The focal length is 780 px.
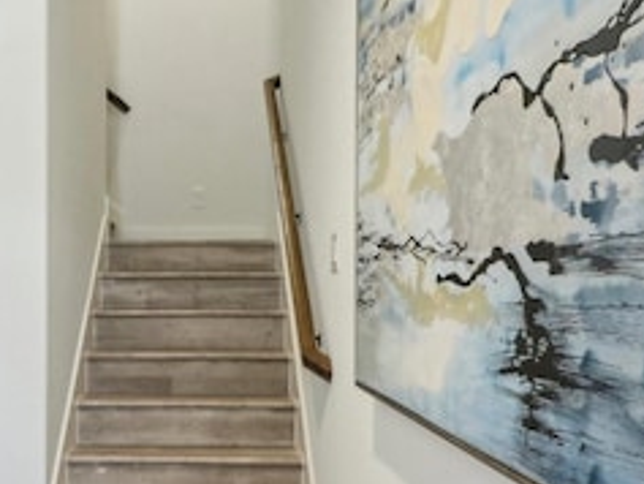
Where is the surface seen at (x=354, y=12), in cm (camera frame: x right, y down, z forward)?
(6, -55, 200)

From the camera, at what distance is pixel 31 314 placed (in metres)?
2.58

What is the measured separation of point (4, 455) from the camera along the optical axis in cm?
252

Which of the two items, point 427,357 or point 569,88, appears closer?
point 569,88

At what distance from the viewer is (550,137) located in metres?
0.81

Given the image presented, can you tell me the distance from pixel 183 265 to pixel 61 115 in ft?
4.44

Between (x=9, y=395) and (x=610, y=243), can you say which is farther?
(x=9, y=395)

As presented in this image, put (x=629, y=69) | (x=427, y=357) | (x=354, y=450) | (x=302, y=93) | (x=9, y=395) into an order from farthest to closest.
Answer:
(x=302, y=93) → (x=9, y=395) → (x=354, y=450) → (x=427, y=357) → (x=629, y=69)

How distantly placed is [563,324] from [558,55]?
0.83 ft

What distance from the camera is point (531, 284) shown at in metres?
0.83

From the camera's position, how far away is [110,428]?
2.98 metres

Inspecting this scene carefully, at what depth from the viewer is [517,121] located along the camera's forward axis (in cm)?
89

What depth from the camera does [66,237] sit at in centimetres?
298

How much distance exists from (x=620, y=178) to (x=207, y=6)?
4.94 m

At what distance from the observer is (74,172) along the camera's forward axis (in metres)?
3.18

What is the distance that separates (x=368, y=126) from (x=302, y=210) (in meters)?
1.41

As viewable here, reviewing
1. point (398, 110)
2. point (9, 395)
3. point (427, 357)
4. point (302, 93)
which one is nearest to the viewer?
point (427, 357)

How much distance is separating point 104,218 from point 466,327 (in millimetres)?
3223

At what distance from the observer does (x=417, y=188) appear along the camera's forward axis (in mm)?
1271

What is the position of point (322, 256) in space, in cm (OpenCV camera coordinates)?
(-2, 6, 257)

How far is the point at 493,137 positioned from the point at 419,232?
12.0 inches

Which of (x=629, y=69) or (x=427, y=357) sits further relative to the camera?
(x=427, y=357)

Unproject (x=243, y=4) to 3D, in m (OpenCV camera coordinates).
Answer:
(-0.57, -1.56, 5.31)
